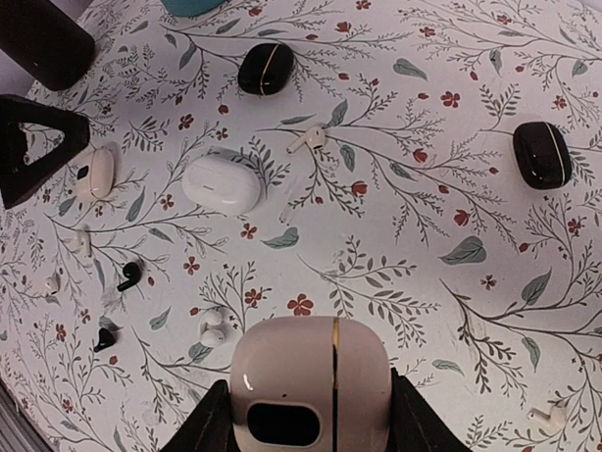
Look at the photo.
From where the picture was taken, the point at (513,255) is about 20 cm away.
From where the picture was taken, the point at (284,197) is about 25 cm away.
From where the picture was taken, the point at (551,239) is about 20 cm away.
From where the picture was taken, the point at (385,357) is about 8 cm away.
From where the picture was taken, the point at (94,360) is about 25 cm away.
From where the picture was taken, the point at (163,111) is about 30 cm away.
